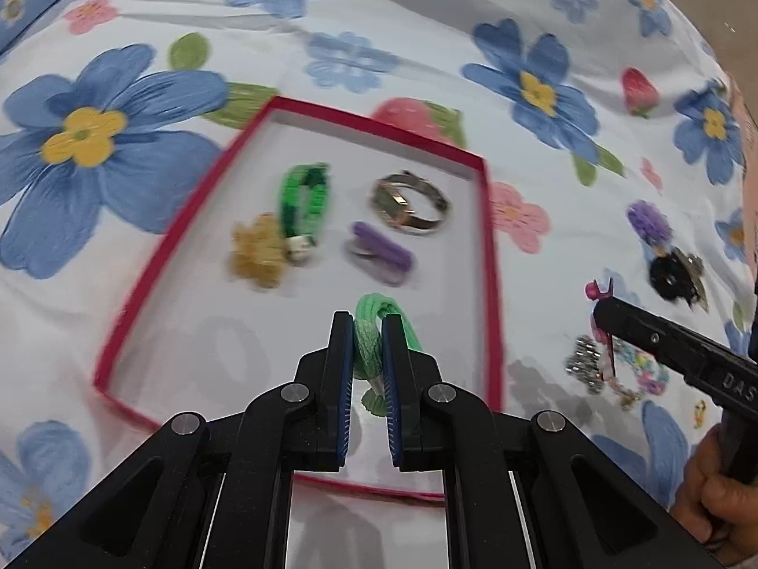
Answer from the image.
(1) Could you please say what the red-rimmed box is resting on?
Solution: A white floral cloth
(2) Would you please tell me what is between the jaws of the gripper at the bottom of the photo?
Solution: A green, fabric-like band
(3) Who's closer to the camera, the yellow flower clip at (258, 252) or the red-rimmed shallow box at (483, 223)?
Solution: The yellow flower clip is closest.
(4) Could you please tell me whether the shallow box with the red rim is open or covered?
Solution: The box is open, with no lid over it.
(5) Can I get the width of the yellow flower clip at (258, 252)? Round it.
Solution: About 3 centimeters across.
